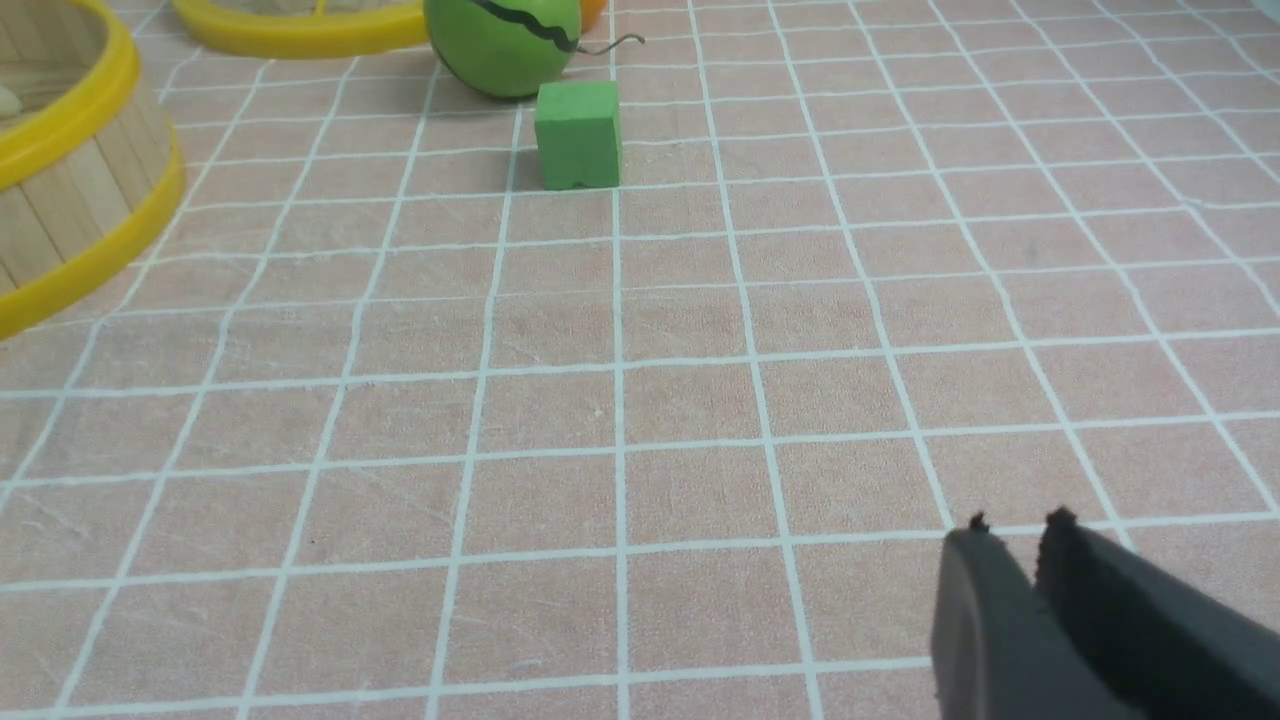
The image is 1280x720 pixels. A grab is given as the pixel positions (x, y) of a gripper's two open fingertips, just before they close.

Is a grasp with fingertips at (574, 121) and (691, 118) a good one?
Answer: No

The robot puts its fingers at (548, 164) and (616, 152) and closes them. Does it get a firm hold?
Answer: No

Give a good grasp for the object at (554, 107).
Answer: [[520, 155], [643, 152]]

